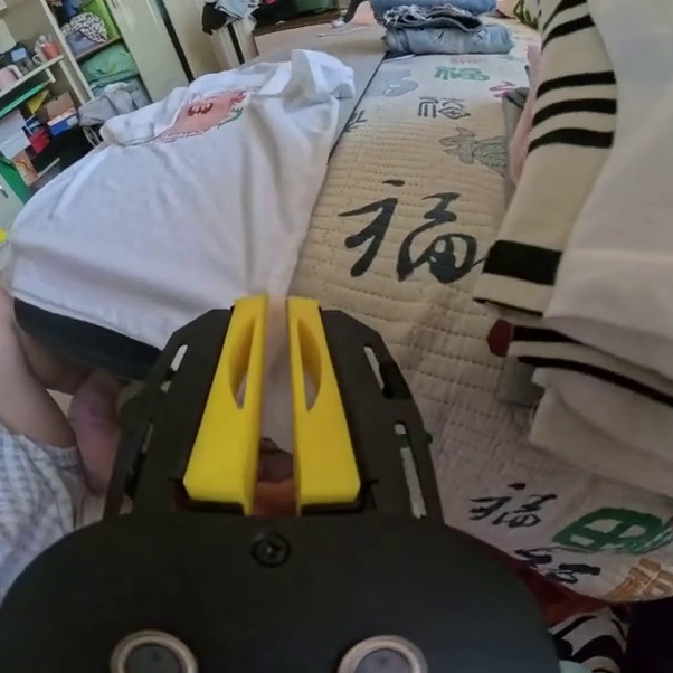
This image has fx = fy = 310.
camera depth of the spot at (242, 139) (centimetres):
35.7
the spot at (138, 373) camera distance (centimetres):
24.3
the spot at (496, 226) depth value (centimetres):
23.0
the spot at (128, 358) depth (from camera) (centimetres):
24.7
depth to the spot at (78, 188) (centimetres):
38.1
